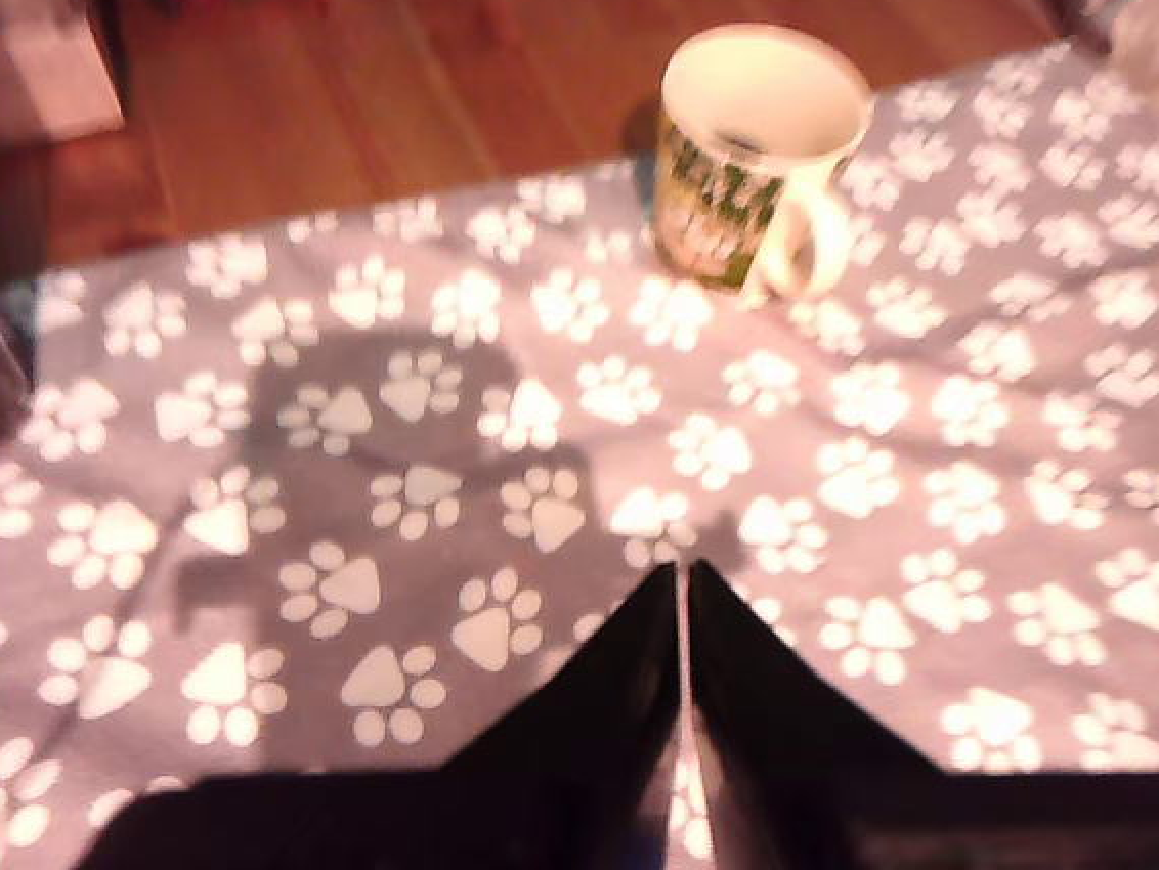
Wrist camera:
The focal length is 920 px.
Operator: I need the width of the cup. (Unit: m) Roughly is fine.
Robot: 0.07 meters.
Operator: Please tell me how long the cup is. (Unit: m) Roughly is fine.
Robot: 0.11 meters.
